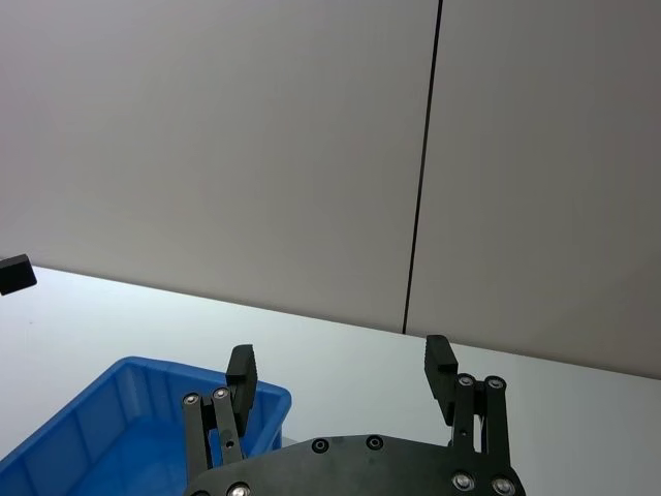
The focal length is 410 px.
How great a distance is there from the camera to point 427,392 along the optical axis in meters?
0.474

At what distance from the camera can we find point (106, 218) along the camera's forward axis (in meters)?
0.667

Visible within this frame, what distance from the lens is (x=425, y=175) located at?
494 mm

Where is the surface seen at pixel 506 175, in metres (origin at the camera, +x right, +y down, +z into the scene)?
(0.205, -0.084, 0.466)

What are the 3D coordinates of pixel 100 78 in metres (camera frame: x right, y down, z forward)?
(-0.324, -0.243, 0.574)

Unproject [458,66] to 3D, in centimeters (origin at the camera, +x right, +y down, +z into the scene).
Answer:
(14.2, -19.8, 44.1)

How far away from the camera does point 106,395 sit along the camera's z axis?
0.374 m

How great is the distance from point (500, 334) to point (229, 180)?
42.7 cm

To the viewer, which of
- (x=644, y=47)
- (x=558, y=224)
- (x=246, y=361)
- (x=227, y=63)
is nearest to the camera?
(x=246, y=361)

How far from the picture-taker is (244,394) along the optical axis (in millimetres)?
149

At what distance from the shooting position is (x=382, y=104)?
47.9cm

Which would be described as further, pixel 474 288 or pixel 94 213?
pixel 94 213

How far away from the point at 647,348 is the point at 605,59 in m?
0.342

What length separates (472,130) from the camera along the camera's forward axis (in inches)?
18.13

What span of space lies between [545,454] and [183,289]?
0.551 metres

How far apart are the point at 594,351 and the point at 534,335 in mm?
73

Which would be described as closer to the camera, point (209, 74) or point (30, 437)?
point (30, 437)

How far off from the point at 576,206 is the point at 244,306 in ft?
1.539

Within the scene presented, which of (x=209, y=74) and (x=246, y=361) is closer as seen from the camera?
(x=246, y=361)

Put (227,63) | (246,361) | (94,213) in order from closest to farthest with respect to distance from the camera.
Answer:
(246,361), (227,63), (94,213)

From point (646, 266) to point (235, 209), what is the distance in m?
0.518

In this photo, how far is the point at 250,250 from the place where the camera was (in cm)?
61.0

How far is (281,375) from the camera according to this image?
0.495 m
